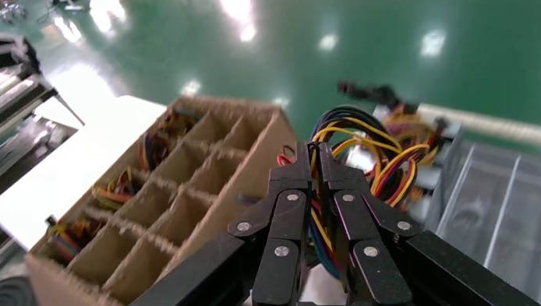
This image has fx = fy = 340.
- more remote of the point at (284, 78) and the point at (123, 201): the point at (284, 78)
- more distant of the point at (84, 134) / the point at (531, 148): the point at (84, 134)
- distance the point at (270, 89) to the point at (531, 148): 1.843 meters
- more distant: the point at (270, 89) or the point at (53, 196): the point at (270, 89)
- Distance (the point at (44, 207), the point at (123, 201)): 0.664 meters
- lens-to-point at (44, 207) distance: 1.091 meters
